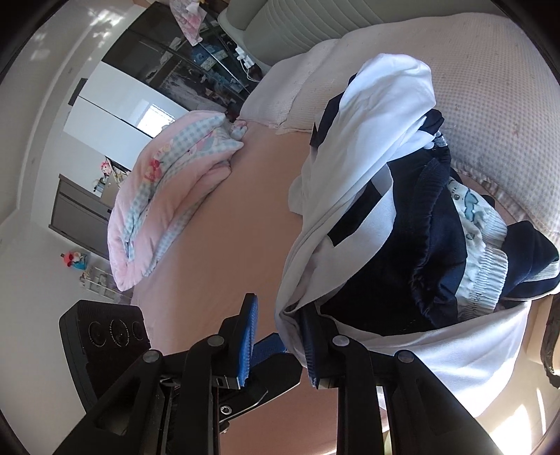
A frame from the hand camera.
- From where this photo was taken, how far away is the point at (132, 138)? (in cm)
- roughly 153.9 cm
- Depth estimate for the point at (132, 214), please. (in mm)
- roughly 800 mm
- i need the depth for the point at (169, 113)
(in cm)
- roughly 157.9 cm
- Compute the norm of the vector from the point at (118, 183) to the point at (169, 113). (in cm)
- roughly 87.8 cm
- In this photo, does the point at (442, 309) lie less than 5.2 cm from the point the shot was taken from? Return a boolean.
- false
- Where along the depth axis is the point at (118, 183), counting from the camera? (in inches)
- roughly 67.4 in
